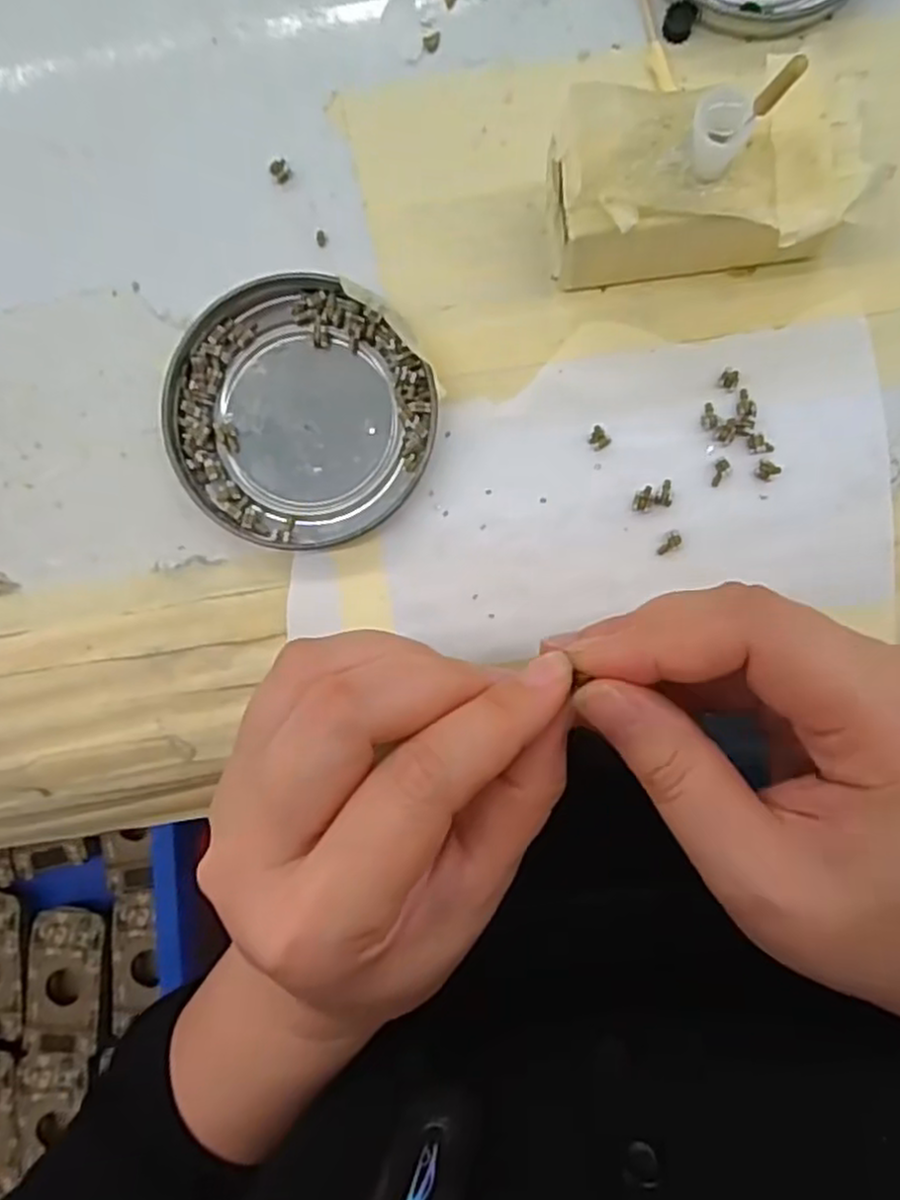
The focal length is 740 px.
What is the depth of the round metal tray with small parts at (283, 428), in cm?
22.4
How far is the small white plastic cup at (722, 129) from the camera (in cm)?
18.3
